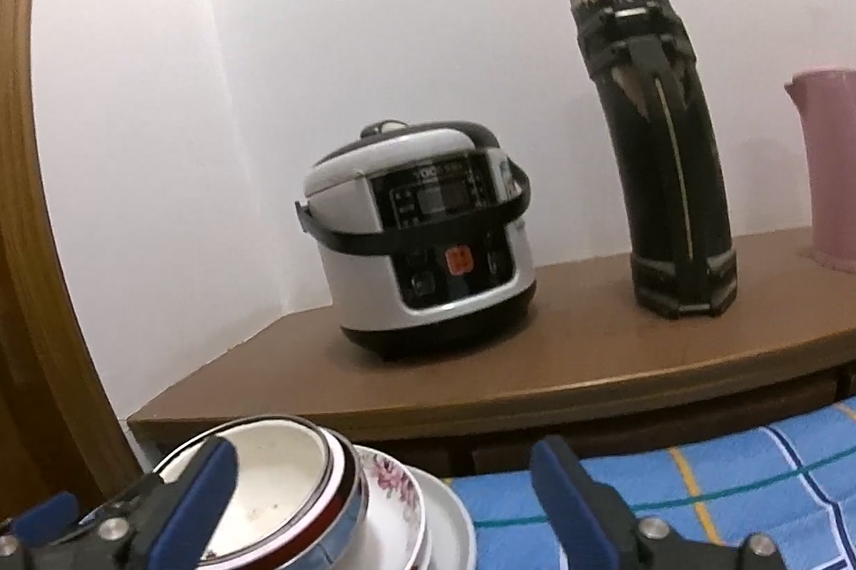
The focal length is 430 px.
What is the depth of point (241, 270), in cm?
66.7
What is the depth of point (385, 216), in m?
0.332
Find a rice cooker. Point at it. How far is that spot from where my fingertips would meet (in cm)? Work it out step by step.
Where the fingertips would meet: pixel (383, 445), depth ~ 12.9 cm
Rice cooker: pixel (414, 215), depth ~ 32.9 cm
Forward = object depth - fingertip depth = 32.9 - 12.9 = 20.0 cm
Right of the fingertips ~ 2.6 cm
Down from the fingertips ~ -12.6 cm
Total distance = sqrt(forward**2 + right**2 + down**2) = sqrt(20.0**2 + 2.6**2 + (-12.6)**2) = 23.8 cm
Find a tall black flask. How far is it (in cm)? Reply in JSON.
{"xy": [634, 40], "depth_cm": 23.2}
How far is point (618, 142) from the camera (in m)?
0.309
